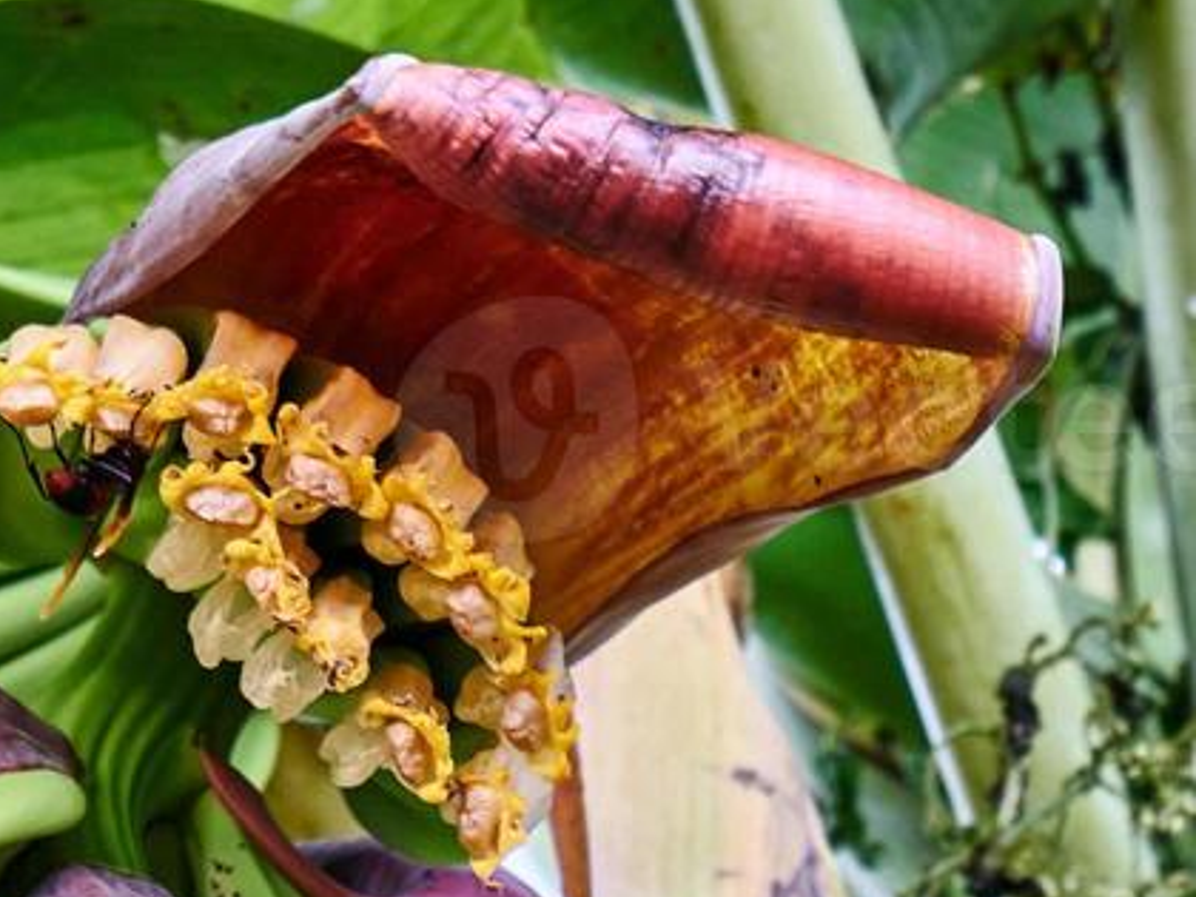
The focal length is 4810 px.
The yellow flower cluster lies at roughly 0.791 m from the camera.
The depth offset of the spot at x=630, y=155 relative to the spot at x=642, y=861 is -0.242 m.
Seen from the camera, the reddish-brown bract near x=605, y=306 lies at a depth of 0.787 m.
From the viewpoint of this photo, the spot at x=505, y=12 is 1.177 m away.
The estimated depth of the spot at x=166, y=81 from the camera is 1.099 m.
